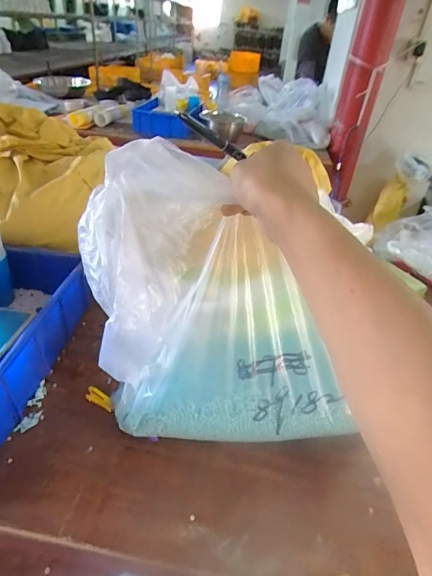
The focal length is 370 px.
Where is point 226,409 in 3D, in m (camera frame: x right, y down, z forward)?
(0.013, 0.149, 0.453)

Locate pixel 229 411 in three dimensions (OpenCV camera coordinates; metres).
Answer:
(0.016, 0.152, 0.453)

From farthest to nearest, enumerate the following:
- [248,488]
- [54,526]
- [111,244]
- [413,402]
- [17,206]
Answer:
[17,206] > [248,488] > [54,526] > [111,244] > [413,402]

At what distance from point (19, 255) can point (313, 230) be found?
0.601 m

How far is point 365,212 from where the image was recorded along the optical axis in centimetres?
212.1

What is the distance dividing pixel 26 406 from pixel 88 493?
0.542 ft

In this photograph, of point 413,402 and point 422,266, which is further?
point 422,266

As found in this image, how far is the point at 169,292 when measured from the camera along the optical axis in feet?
1.336

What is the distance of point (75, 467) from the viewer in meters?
0.473

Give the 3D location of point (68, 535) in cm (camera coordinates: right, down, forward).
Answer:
(-16.2, 27.3, 40.7)

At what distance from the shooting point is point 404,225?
96.6 cm

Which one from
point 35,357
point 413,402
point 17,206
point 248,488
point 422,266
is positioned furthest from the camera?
point 422,266

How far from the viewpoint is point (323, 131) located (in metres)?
2.073

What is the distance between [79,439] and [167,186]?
365 mm

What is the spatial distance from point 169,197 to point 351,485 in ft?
1.369

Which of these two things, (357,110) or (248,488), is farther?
(357,110)

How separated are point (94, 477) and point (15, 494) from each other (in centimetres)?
9.0

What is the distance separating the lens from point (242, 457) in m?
0.491

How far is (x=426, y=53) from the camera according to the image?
6.909 ft

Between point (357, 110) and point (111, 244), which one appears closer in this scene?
point (111, 244)

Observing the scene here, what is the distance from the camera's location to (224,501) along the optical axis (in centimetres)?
44.7

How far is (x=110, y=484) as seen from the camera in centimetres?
45.2

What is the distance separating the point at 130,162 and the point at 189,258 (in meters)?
0.115
